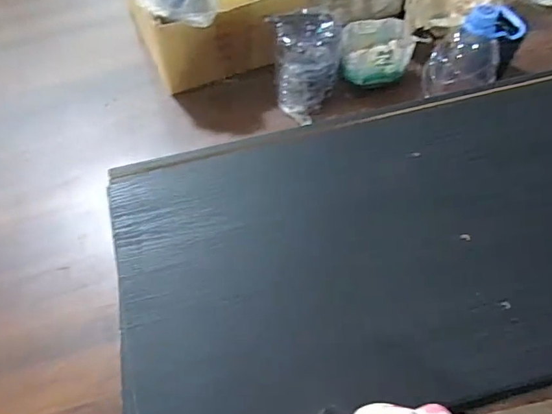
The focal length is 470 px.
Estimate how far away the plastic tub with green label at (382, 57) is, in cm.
70.7
